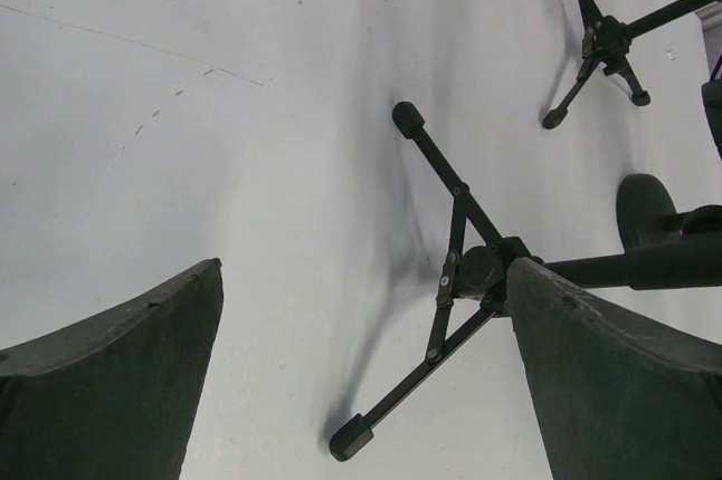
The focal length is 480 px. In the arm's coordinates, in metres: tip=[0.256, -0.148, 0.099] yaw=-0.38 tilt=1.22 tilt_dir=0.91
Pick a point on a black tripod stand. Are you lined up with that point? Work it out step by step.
Black tripod stand: at (474, 274)
Spot straight below the gripper: (243, 295)
Offset right in the image ≈ 0.099 m
Offset up in the image ≈ 0.011 m
Image right, in the arm's axes = (cos(yaw), sin(yaw)) = (cos(-0.38), sin(-0.38)) = (0.929, -0.371)
Image up, in the arm's axes = (-sin(yaw), cos(yaw)) = (0.371, 0.929)
Move = offset right × image right + offset up × image up = 0.099 × (0.929, -0.371) + 0.011 × (0.371, 0.929) = (0.096, -0.027) m
Target = tip + move = (0.256, -0.148) + (0.096, -0.027) = (0.352, -0.175) m
Length of the move = √(0.096² + (-0.027)²) = 0.100 m
Lined up (within 0.02 m)? 0.100 ≥ 0.02, so no
